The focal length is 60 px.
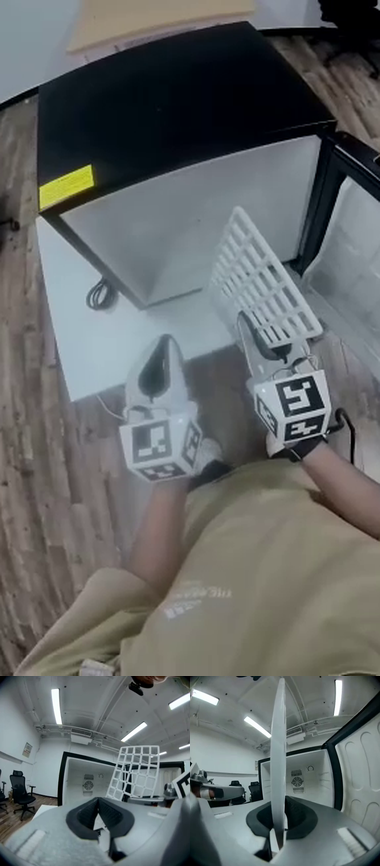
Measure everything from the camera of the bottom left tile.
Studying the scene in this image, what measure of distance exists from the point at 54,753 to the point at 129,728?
3.854 m

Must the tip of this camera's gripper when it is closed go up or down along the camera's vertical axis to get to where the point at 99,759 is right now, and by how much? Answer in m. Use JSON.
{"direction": "up", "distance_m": 0.115}

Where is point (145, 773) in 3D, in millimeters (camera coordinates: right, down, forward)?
(314, 13, 282)

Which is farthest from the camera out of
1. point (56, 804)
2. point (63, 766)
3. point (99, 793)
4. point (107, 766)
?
point (56, 804)

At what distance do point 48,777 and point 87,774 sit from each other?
2770 mm

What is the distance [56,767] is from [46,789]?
1.224 meters

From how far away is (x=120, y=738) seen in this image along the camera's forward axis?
285.2 cm

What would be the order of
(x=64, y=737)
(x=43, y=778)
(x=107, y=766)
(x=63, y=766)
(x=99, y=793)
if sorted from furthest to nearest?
(x=64, y=737), (x=43, y=778), (x=99, y=793), (x=107, y=766), (x=63, y=766)

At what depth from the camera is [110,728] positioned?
2222 millimetres

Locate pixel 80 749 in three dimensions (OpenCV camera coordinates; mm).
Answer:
(-760, -1129, 2743)

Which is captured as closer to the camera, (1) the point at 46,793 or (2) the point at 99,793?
(2) the point at 99,793

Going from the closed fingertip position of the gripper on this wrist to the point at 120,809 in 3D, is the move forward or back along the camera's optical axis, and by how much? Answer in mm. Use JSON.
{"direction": "back", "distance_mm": 50}

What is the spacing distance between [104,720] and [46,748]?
9.882ft

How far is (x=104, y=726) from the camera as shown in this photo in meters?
2.159

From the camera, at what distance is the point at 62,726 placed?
1.628m

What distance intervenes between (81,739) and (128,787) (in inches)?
104.84

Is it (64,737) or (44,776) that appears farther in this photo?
(64,737)

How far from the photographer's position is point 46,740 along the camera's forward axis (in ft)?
7.185

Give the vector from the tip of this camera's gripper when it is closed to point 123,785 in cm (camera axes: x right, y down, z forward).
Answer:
(19.8, 4.8, 26.0)

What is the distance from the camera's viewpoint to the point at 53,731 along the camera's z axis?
1878 mm

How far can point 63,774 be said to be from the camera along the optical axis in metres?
0.230

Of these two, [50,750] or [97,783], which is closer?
[97,783]

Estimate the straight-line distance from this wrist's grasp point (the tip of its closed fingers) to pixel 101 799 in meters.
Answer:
0.012

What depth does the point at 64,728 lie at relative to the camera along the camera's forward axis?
2.027 meters

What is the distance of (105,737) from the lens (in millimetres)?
2057

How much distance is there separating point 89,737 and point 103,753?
1.238 m

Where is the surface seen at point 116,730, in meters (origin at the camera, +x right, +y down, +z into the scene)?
(1.079, -2.001, 2.324)
